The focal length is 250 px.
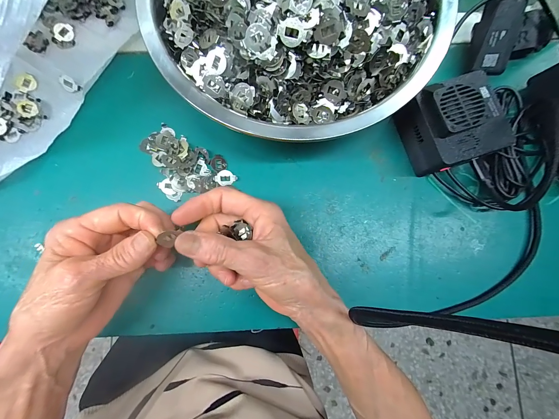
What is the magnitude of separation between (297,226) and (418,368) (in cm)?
104.6

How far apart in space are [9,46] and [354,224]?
0.979 feet

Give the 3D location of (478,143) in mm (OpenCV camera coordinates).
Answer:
(177, -59, 223)

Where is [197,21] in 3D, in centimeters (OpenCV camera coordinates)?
(-6.4, -14.8, 19.7)

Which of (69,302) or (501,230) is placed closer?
(69,302)

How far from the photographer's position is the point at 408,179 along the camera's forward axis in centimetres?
26.5

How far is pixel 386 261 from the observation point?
0.252 meters

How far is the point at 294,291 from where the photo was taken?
177mm

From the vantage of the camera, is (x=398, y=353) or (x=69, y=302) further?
(x=398, y=353)

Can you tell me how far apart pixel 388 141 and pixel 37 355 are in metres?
0.344

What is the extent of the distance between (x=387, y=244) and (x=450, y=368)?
104.7 centimetres

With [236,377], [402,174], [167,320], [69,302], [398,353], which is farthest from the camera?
[398,353]

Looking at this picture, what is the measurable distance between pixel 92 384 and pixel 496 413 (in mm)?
1322

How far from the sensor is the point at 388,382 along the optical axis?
219 mm

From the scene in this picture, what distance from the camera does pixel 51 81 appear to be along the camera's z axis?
271mm

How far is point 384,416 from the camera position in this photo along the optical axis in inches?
8.85

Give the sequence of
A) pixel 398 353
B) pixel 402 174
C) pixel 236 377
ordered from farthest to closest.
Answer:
1. pixel 398 353
2. pixel 236 377
3. pixel 402 174

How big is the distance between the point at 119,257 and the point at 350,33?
0.229 meters

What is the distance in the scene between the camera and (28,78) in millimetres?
270

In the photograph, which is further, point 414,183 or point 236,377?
point 236,377

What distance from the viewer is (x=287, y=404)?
32.1 centimetres

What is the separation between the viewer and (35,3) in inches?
6.09

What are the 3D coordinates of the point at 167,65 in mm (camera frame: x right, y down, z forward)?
(-90, -116, 201)
